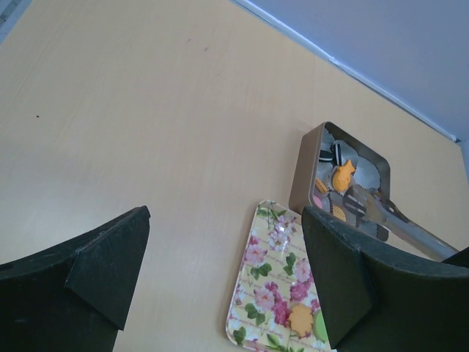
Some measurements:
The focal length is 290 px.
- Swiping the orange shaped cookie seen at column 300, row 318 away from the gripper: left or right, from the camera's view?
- Right
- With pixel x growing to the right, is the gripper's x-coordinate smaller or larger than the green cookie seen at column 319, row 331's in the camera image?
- Smaller
